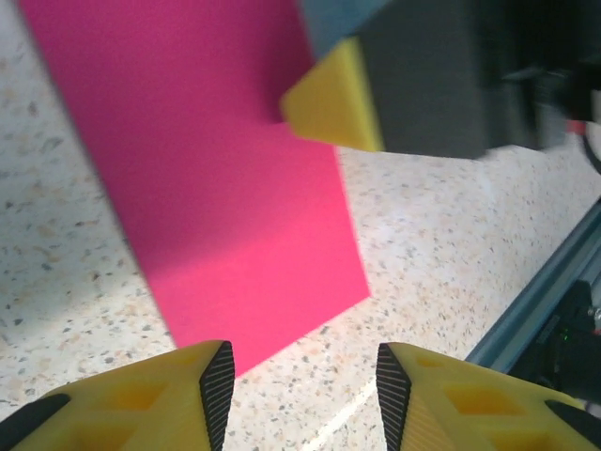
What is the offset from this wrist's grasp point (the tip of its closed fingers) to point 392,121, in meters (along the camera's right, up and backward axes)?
(0.027, 0.066, -0.019)

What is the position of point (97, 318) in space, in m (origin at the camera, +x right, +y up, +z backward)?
(-0.074, -0.034, -0.132)

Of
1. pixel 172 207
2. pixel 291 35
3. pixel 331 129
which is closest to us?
pixel 331 129

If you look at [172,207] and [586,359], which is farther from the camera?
[586,359]

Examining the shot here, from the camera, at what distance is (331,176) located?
0.642 ft

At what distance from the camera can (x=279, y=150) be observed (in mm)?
176

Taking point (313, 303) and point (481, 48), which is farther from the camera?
point (313, 303)

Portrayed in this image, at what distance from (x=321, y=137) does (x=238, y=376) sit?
0.359ft

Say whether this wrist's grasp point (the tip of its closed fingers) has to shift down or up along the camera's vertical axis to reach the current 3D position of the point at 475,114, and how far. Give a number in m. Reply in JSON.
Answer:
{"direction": "up", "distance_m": 0.067}

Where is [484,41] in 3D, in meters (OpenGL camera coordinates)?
(0.054, 0.054, -0.107)

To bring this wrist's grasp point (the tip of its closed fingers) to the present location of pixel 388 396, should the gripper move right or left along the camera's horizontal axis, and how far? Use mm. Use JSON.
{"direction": "right", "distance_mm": 20}

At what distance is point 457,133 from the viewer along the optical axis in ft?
0.359

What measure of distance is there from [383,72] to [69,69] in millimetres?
107

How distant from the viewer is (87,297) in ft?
0.429

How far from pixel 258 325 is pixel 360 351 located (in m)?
0.071

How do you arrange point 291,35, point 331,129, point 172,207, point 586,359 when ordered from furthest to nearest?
point 586,359, point 291,35, point 172,207, point 331,129

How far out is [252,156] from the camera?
0.168 meters

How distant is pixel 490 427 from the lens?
55 millimetres

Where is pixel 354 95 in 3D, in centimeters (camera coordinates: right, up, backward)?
(1.7, 4.0, -11.1)

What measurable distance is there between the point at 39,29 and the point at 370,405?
235 mm

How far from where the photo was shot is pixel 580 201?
410 mm

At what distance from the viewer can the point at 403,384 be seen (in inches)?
2.93

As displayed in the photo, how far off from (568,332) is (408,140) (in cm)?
34.9

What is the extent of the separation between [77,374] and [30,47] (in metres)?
0.113

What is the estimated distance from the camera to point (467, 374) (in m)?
0.070

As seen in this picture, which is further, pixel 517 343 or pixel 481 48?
pixel 517 343

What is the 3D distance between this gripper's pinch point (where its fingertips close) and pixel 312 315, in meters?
0.098
